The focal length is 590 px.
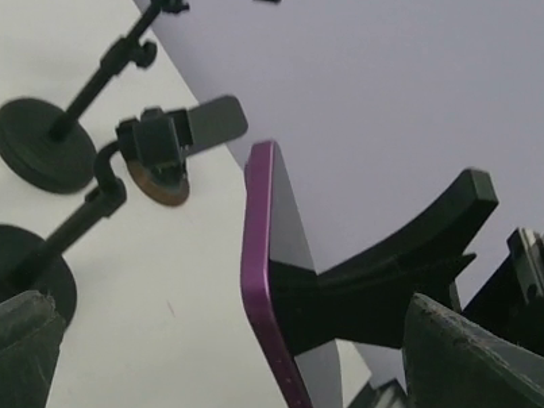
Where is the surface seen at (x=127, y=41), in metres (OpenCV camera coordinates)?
(-0.128, -0.143, 0.521)

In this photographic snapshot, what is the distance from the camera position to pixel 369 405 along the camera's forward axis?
0.780m

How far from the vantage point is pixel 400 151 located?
821 mm

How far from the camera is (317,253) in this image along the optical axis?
0.892 m

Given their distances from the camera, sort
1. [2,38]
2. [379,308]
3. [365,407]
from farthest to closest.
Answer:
[365,407] > [2,38] > [379,308]

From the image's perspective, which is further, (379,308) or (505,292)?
(379,308)

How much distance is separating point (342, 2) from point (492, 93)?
239 mm

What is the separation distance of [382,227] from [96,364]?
0.484m

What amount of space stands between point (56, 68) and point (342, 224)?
17.49 inches

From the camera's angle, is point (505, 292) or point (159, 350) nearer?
point (505, 292)

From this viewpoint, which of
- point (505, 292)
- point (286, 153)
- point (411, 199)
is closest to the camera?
point (505, 292)

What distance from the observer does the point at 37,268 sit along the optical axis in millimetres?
446

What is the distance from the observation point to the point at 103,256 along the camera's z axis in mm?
566

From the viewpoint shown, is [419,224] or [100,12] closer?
[419,224]

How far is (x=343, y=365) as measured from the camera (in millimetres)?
791

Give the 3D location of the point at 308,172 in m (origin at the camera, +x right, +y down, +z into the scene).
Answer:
(0.053, -0.046, 0.881)

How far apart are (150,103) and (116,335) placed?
37.3 centimetres

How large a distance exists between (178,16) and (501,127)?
515 millimetres

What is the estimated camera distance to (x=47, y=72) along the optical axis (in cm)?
66.4

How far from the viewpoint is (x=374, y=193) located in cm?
84.3

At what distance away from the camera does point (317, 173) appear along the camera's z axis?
0.876 metres

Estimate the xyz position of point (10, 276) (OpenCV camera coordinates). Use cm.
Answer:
(-20.7, 5.7, 45.1)

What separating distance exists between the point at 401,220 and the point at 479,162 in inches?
5.10
